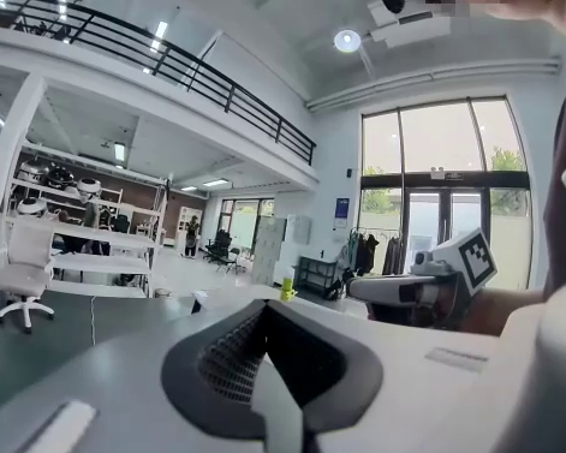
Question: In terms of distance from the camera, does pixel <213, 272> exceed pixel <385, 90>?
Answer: Yes.

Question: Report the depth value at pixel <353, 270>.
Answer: 3.38 metres.

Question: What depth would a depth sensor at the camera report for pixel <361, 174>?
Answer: 3.97 metres.

